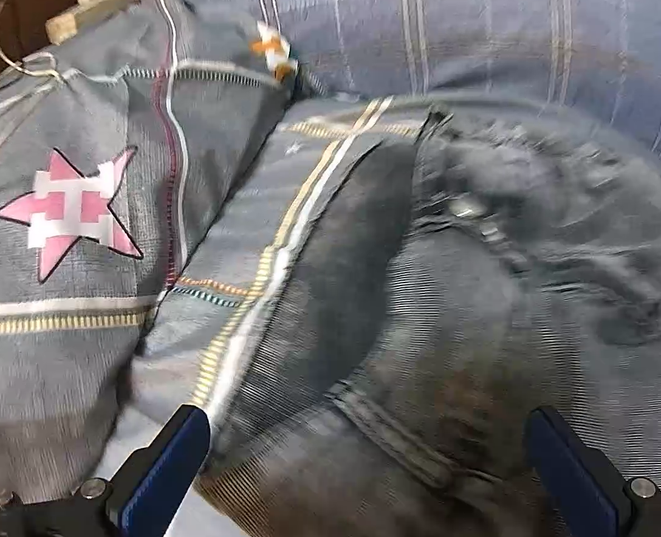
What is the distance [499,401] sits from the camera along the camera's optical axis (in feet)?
0.405

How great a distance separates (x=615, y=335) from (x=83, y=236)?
0.283 m

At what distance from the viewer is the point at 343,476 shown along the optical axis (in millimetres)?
122

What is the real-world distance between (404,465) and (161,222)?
0.658ft

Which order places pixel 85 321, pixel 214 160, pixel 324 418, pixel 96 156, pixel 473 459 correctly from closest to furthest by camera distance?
pixel 473 459 < pixel 324 418 < pixel 85 321 < pixel 96 156 < pixel 214 160

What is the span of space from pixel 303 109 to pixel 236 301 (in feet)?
0.779

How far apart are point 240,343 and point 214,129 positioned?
17.5 cm

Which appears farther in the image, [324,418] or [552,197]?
[552,197]

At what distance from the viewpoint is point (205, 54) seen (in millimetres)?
273

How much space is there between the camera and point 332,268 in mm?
182

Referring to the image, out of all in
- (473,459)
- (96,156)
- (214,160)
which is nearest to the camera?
(473,459)

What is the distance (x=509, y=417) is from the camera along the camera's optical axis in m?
0.119

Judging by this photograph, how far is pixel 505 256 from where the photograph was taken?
0.551ft

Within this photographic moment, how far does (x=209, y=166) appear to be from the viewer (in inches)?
10.25

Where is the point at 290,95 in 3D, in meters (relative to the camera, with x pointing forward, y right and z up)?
(0.384, -0.048, 0.193)

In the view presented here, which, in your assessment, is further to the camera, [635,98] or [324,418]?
[635,98]

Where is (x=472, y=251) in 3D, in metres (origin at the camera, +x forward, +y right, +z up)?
(0.169, 0.068, 0.009)

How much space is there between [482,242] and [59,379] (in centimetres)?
23.0

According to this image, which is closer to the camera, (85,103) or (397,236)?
(397,236)

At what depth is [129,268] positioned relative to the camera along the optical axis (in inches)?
7.98

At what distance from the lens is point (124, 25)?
11.54 inches

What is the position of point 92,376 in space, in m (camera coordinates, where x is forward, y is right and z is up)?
(0.167, -0.131, -0.055)

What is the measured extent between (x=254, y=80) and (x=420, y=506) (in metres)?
0.346
